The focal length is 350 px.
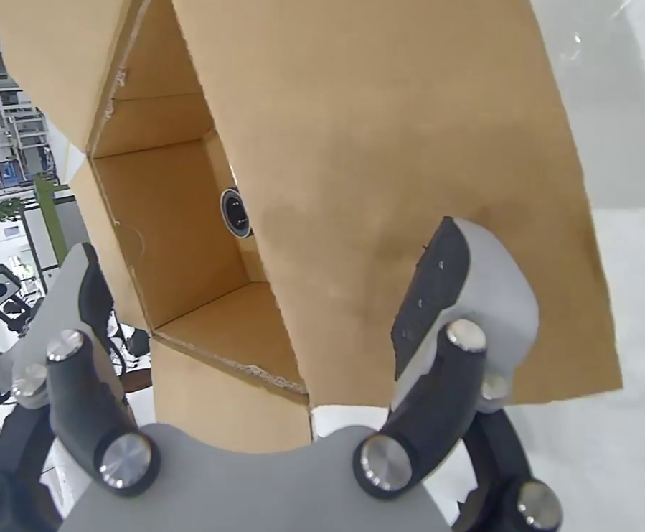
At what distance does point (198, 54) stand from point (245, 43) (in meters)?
0.026

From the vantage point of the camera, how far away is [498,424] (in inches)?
3.47

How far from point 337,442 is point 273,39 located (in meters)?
0.135

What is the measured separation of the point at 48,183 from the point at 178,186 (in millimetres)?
1511

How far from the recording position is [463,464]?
1.121 ft

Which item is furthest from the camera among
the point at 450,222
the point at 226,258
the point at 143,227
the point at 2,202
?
the point at 2,202

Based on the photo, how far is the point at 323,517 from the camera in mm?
56

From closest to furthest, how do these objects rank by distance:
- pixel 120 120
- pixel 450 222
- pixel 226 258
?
pixel 450 222 < pixel 120 120 < pixel 226 258

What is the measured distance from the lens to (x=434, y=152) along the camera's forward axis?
11.6cm

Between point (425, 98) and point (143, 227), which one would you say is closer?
point (425, 98)

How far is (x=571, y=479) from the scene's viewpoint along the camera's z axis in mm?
274

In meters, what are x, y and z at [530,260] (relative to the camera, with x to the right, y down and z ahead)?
(0.064, -0.002, 0.113)

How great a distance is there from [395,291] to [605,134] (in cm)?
15.0

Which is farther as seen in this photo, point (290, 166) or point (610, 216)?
point (610, 216)

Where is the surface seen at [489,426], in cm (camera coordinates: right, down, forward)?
(3.9, 3.7, 8.8)

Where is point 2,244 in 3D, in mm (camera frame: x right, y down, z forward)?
(-5357, -300, 4862)

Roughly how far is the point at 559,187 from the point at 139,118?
0.342 m

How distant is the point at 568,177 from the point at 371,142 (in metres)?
0.061

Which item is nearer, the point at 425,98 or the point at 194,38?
the point at 425,98

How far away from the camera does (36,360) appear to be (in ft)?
0.239

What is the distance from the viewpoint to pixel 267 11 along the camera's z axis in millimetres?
119

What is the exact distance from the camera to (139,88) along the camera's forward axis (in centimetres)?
24.6

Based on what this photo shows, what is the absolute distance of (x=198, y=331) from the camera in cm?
33.7
